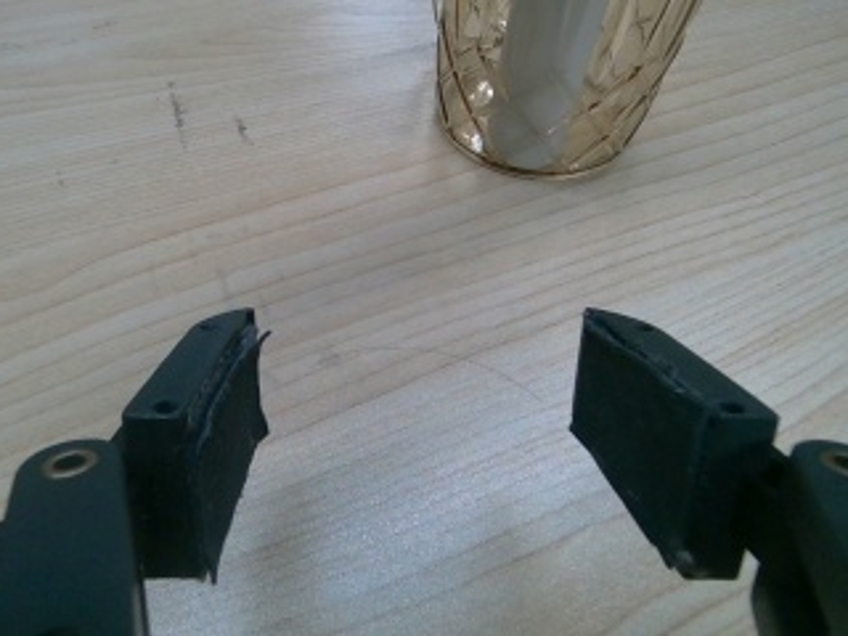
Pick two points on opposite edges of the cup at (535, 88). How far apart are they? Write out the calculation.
Real size ≈ 6.7 cm
Edge pixels: (438, 88), (658, 88)
Size in pixels = 658 - 438 = 220 px
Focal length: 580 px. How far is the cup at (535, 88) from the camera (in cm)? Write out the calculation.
Depth = focal length × real size / size in pixels = 580 × 6.7 / 220 = 17.7 cm
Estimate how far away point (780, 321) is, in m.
0.158
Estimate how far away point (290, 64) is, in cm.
23.1
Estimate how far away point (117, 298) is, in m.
0.166
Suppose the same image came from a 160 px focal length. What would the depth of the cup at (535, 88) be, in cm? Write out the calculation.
Depth = focal length × real size / size in pixels = 160 × 6.7 / 220 = 4.9 cm
